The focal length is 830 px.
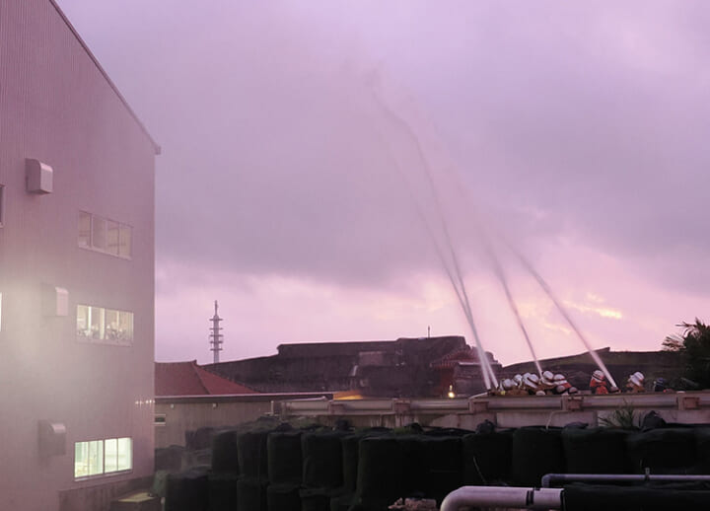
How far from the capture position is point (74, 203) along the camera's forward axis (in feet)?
111

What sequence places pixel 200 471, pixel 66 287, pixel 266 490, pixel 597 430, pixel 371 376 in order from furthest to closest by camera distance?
pixel 371 376, pixel 66 287, pixel 200 471, pixel 266 490, pixel 597 430

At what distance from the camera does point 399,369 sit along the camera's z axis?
63625 millimetres

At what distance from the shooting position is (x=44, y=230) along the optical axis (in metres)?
31.8

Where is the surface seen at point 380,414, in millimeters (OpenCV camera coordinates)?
(805, 5101, 26656)

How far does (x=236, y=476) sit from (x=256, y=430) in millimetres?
1777

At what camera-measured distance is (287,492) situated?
22297mm

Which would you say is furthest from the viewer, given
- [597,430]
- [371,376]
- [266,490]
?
[371,376]

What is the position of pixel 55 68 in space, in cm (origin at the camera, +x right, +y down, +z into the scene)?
(-1196, -747, 3325)

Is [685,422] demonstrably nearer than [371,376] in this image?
Yes

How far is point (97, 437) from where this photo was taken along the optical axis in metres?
34.0

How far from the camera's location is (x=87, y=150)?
115 ft

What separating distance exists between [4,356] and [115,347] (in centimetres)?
709

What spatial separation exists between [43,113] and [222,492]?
1644 centimetres

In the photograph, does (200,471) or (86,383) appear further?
(86,383)

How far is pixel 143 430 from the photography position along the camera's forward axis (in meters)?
37.4

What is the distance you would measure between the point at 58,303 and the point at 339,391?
123ft

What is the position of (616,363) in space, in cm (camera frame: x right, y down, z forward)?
(1389, 573, 4416)

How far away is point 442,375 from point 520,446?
4429 centimetres

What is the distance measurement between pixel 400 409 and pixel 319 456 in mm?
4657

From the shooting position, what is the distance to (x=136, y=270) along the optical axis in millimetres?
37969

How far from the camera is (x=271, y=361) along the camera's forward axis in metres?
69.6

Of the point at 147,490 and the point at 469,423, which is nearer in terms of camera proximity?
the point at 469,423
